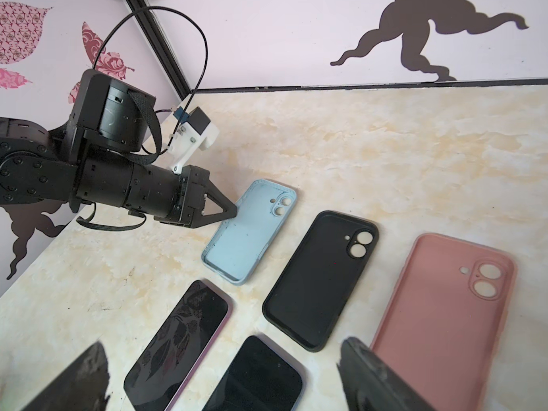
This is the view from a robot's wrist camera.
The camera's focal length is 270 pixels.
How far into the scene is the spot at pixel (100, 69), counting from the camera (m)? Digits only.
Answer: 0.593
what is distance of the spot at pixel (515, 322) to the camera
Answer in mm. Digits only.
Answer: 259
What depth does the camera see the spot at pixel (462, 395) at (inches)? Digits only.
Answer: 9.3
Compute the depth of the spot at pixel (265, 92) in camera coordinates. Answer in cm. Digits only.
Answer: 60.8
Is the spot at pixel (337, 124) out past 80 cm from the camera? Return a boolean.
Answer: False
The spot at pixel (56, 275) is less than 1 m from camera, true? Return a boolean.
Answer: True
